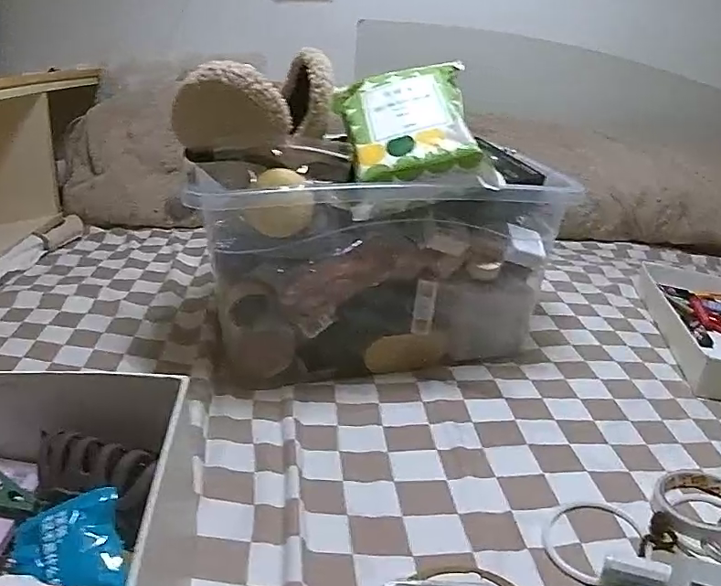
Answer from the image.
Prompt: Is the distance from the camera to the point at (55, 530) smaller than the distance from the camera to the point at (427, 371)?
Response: yep

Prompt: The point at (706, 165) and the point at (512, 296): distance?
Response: 79.5cm

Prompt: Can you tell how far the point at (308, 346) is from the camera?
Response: 54.0cm

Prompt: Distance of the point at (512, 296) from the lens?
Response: 57.4cm

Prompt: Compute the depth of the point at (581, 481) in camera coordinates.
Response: 40.0cm

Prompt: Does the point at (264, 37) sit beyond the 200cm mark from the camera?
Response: nope

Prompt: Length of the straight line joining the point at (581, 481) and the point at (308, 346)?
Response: 28.0cm

